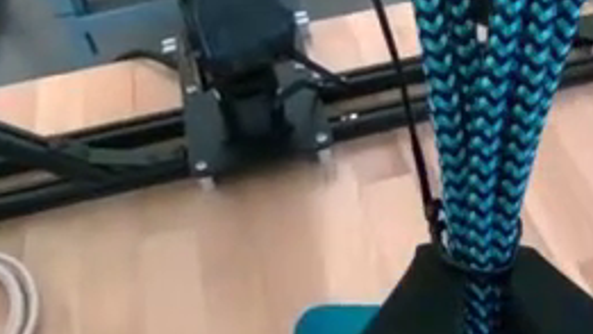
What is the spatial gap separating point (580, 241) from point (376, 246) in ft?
0.54

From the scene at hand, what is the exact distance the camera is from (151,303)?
0.60 metres

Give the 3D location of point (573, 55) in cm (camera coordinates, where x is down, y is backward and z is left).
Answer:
(-11.0, -69.7, -27.4)

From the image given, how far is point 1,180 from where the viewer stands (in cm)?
70.5

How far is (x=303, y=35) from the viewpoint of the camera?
80.0 cm

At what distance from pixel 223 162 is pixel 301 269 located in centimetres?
12.5

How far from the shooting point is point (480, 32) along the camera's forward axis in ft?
0.26

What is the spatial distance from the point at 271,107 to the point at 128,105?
0.583 ft

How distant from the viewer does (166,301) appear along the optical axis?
59.5 centimetres

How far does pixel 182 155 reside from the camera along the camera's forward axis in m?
0.68

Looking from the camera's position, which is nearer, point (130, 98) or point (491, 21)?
point (491, 21)

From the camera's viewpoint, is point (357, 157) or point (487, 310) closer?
point (487, 310)

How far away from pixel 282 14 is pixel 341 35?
0.774 feet

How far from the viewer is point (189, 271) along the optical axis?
61.1cm

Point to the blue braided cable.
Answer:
(523, 3)

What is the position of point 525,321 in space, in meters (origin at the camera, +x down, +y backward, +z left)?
(0.017, -0.079, -0.025)

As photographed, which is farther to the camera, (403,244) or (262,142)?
(262,142)

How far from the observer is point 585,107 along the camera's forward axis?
2.185 ft
